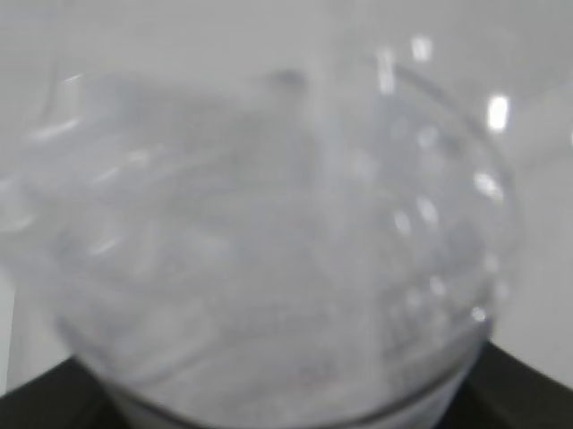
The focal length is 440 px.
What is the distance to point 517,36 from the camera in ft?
1.07

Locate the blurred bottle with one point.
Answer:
(269, 250)

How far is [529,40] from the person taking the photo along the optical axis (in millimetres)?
322

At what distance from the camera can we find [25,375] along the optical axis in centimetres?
39.1

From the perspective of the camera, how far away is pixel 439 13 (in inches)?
13.63

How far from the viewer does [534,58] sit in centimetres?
32.0

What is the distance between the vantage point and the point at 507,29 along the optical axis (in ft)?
1.08
